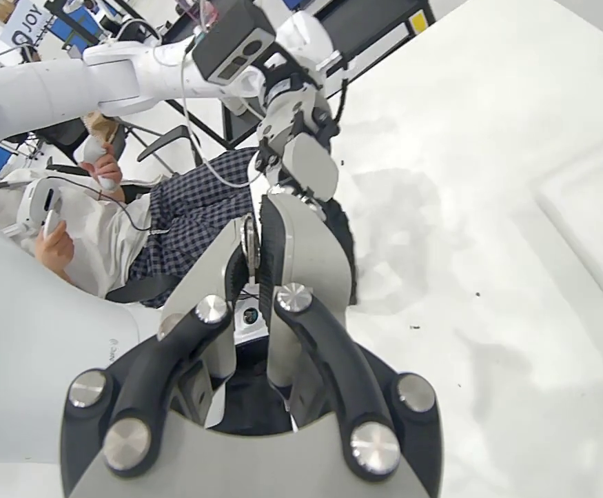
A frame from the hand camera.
the key near (247, 241) or the spot at pixel (308, 416) farther away: The key near (247, 241).
the spot at pixel (437, 354) z-depth: 42.4 centimeters.
more distant of the spot at pixel (588, 389) / the spot at pixel (364, 367): The spot at pixel (588, 389).
